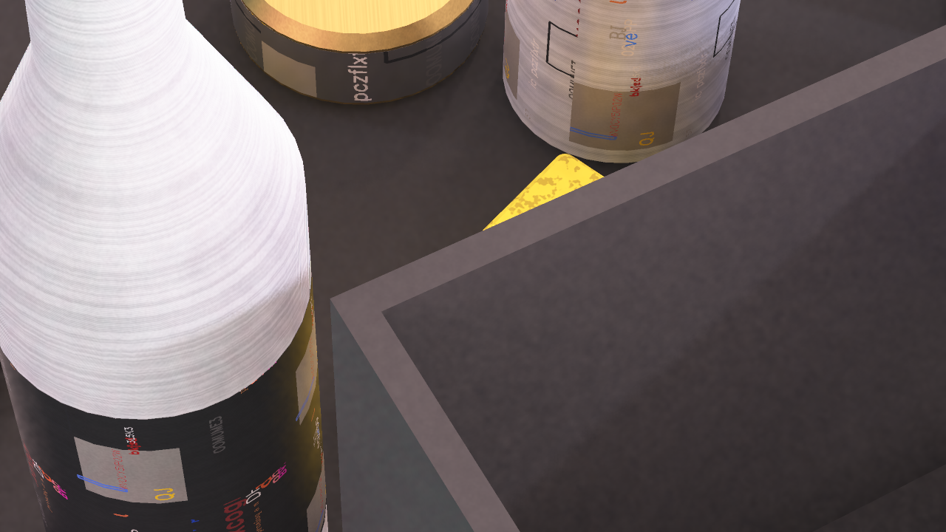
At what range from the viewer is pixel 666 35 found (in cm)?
72.8

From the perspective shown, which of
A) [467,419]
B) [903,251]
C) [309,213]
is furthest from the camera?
[309,213]

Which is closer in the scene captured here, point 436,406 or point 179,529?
point 436,406

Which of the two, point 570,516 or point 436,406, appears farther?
point 570,516

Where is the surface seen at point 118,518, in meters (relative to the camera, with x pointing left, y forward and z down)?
(0.086, 0.598, 0.061)

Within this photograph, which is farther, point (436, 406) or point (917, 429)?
point (917, 429)

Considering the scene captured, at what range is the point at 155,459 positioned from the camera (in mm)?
572

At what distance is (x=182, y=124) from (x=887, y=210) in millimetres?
171

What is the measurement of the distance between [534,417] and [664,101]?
0.22 metres

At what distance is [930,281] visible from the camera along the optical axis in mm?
615

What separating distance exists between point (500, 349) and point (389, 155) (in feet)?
0.87

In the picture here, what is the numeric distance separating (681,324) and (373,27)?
0.780 feet

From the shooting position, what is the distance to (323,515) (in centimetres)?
66.2

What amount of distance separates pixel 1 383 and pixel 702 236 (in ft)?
0.92

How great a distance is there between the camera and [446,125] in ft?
2.60

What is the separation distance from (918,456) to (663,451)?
0.405 ft

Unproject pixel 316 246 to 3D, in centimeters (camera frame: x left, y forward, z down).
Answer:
(4.9, 76.5, -0.6)

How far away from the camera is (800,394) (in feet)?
2.06

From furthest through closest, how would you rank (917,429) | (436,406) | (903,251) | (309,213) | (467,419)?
(309,213) → (917,429) → (903,251) → (467,419) → (436,406)

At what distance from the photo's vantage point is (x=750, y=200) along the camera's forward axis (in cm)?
53.4

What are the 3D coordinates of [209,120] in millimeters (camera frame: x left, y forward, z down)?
(55, 512, -30)

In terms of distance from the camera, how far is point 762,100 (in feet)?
2.63

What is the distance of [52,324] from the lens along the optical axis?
52.9cm
